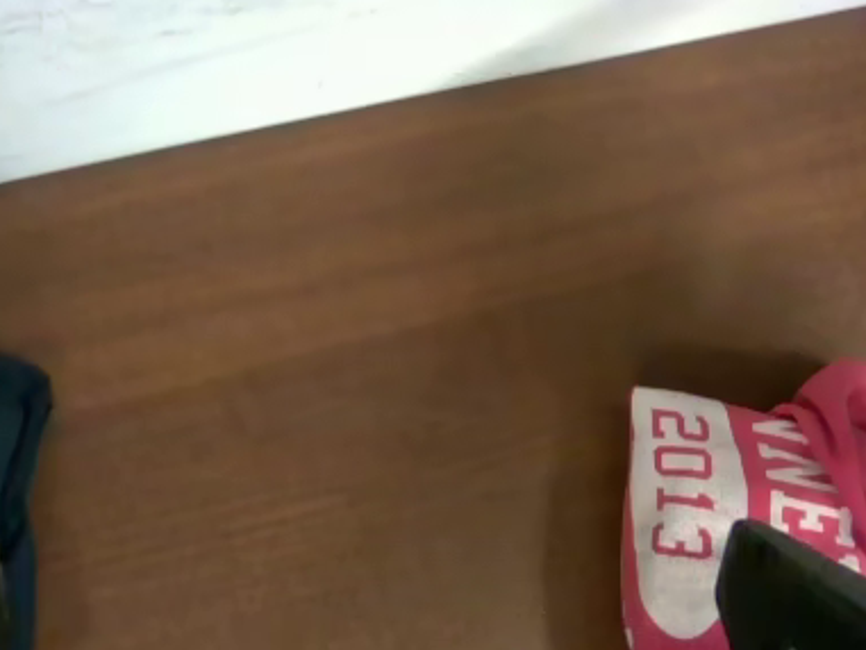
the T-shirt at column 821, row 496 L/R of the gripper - right
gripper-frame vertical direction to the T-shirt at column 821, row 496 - down
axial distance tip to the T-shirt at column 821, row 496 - 21.2 cm
